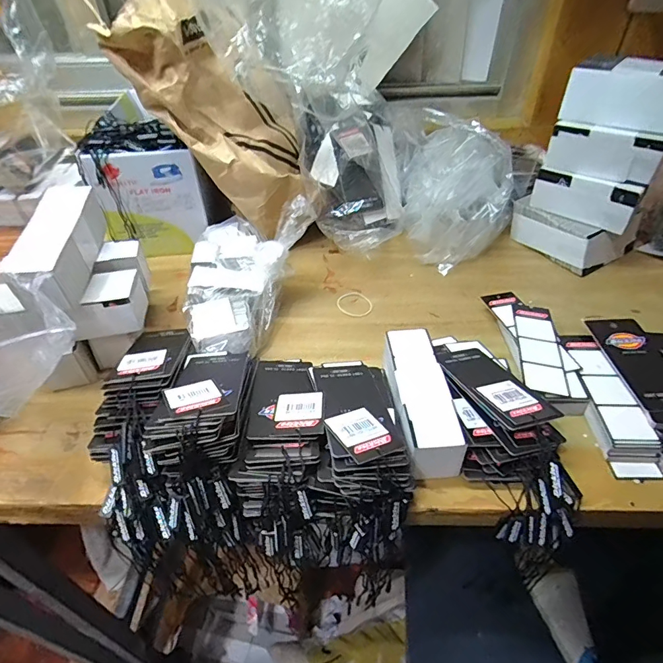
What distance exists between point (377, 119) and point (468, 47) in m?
0.263

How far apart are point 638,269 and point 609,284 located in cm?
6.5

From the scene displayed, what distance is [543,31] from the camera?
2.136 ft

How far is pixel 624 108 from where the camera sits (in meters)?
0.444

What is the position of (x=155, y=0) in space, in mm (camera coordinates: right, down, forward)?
(-176, -331, 433)

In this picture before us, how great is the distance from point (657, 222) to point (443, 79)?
41.3 cm

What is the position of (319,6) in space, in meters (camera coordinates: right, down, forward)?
(-0.017, -0.443, 0.590)

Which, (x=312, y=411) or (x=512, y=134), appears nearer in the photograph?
(x=312, y=411)

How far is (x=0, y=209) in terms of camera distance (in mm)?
632

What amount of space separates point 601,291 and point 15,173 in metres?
0.792

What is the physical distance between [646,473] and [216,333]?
0.368m

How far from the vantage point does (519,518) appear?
0.310 metres

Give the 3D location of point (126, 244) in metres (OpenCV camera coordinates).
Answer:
(-0.200, -0.085, 0.421)

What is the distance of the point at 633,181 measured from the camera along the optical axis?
46.4 cm

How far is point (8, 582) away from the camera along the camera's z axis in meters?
0.443

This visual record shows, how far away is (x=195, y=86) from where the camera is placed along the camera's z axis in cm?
48.5

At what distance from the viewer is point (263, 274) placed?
0.444 metres

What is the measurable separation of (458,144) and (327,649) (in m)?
0.585

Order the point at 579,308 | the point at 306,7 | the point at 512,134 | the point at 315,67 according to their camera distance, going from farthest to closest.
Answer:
the point at 512,134 → the point at 306,7 → the point at 579,308 → the point at 315,67

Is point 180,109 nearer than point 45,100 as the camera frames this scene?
Yes

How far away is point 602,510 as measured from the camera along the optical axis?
12.14 inches

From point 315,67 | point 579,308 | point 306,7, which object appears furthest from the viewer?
point 306,7

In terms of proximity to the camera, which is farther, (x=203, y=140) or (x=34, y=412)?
(x=203, y=140)
